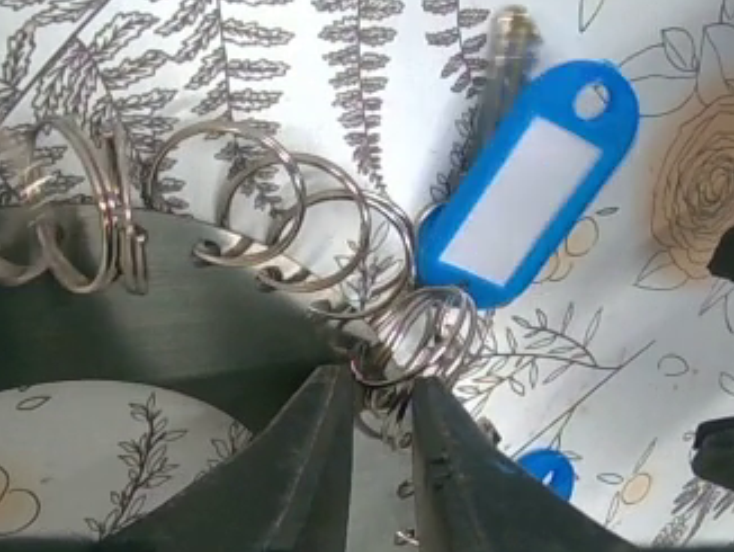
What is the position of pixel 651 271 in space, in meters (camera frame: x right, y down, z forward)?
(0.061, -0.001, 0.186)

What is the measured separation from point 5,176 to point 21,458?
4.4cm

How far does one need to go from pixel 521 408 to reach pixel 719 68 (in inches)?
3.11

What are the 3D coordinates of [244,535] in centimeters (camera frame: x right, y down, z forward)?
(-1.1, 2.3, 7.9)

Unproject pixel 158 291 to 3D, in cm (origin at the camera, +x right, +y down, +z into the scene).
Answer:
(-3.1, 0.2, 13.4)

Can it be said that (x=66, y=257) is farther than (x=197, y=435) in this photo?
No

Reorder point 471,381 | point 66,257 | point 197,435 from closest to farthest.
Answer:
1. point 66,257
2. point 197,435
3. point 471,381

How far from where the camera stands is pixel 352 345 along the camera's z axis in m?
0.154

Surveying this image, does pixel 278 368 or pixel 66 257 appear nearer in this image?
pixel 66 257

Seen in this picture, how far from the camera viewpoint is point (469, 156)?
153 millimetres

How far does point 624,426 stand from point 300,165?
10.8 cm

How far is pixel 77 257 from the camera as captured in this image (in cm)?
12.6

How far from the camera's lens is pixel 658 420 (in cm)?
20.7

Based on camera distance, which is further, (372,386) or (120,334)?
(372,386)

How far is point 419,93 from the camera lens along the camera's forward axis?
14.3 cm

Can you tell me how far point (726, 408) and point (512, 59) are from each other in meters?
0.119

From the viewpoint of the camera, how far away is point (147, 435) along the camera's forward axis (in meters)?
0.143

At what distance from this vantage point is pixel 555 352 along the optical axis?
0.182m

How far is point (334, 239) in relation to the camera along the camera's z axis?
0.146m

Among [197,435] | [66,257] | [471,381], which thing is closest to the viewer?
[66,257]

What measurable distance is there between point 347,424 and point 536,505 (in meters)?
0.058

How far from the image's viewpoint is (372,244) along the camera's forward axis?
150mm

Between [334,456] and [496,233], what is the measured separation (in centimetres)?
5.6
